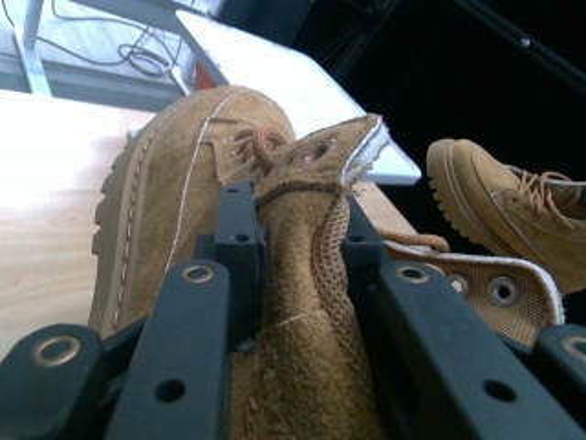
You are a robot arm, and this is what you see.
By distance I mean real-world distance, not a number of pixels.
Prompt: What is the direct line distance between the spot at x=460, y=129 and the spot at x=326, y=314? Roughly is fine. Say it as you would aloud.
Response: one hundred fifty-two centimetres

Prompt: hey which is further back, the spot at x=460, y=129 or the spot at x=107, y=39
Response: the spot at x=107, y=39

Prompt: please estimate depth for the spot at x=165, y=54
Roughly is fine. Say it as you would aloud.
Response: two hundred twenty centimetres

Prompt: how far between the spot at x=165, y=54 and the spot at x=15, y=35
Roughly is fine. Say it as you would aloud.
Response: eighty-two centimetres

Prompt: Is the spot at x=381, y=55 at a shallower depth than the spot at x=328, y=349?
Response: nope

Prompt: Nearer to camera: the spot at x=326, y=314, or the spot at x=15, y=35?
Response: the spot at x=326, y=314

Prompt: What's the 3D distance the spot at x=107, y=39 to the spot at x=381, y=55? Roughly is fine. Say it as you would aloud.
Response: one hundred thirty-eight centimetres

